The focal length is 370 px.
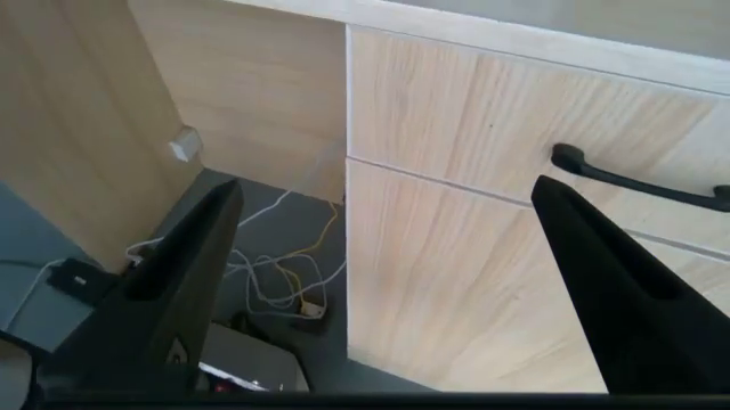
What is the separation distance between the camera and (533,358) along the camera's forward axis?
0.639 meters

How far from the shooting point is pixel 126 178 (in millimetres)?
1085

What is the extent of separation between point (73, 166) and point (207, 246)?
1080 millimetres

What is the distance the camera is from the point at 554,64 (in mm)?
226

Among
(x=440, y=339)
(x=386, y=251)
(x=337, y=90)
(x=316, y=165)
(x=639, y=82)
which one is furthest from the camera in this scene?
(x=316, y=165)

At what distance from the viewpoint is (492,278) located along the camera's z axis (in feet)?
1.567

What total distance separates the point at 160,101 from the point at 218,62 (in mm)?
273

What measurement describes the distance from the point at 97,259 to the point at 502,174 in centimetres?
118.9

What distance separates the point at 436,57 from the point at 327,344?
100.3 cm

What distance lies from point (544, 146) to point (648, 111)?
65 mm

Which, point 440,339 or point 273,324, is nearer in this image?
point 440,339

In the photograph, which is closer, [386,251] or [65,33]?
[386,251]

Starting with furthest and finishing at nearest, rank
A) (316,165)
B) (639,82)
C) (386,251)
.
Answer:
(316,165), (386,251), (639,82)

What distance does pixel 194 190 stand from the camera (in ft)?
4.419

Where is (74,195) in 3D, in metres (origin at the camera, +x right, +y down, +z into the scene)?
(-0.741, -0.024, 0.948)

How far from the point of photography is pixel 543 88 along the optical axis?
240 millimetres

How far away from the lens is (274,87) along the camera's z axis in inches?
39.17

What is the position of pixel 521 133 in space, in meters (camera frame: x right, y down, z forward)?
(0.117, -0.052, 0.274)

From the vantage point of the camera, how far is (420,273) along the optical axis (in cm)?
52.1

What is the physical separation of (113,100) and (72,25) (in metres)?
0.196

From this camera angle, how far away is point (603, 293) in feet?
0.290

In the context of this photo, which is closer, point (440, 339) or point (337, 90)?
point (440, 339)

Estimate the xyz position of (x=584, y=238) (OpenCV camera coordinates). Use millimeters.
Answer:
(58, 9, 96)
